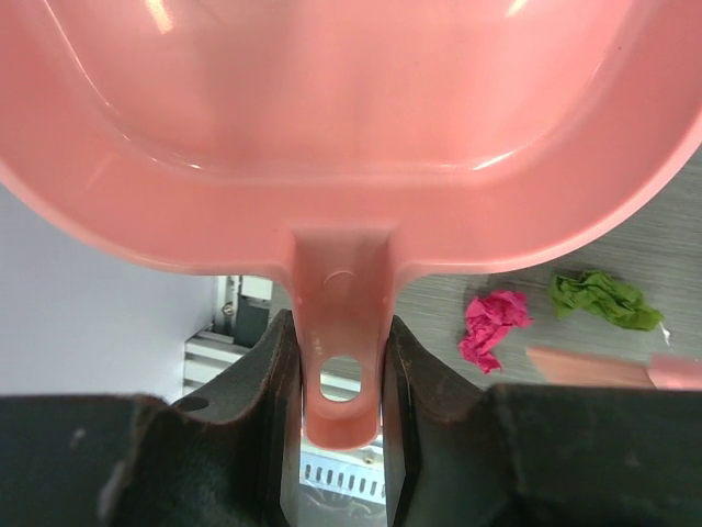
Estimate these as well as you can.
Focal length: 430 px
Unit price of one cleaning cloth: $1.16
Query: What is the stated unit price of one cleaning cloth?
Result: $1.16
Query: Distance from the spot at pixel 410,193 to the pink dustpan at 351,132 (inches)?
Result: 0.9 inches or so.
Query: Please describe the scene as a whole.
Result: A dark two-fingered gripper holds a glossy pink dustpan by its handle, and the pan fills the upper part of the view. On the right, a crumpled bright pink piece and a crumpled green piece lie on a grey, streaked surface near a pinkish object. On the left, there is a pale, plain surface alongside some white and metallic parts.
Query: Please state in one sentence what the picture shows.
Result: The picture shows a pink dustpan held by its handle between two dark gripper fingers, with crumpled pieces of pink and green material on a grey surface behind it.
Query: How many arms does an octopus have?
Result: Eight arms
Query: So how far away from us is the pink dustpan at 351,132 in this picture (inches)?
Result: Maybe 4.3 inches.
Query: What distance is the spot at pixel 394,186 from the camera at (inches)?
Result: Around 4.5 inches.
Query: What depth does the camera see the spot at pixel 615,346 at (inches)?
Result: It's about 13.4 inches away.
